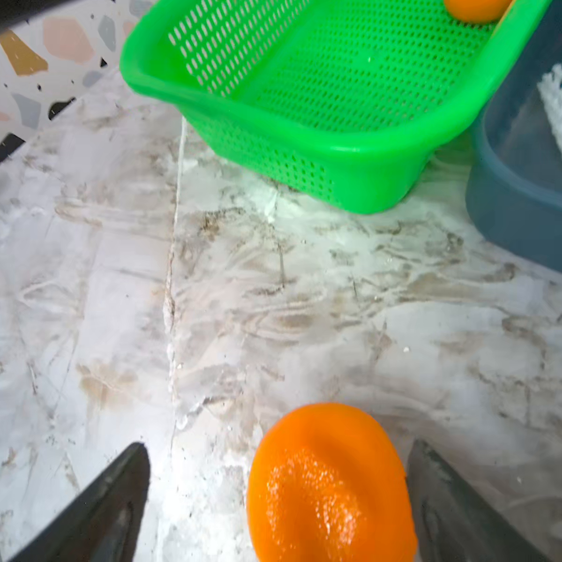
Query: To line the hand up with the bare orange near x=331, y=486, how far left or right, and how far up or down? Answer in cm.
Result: Right 2.1 centimetres and down 4.3 centimetres.
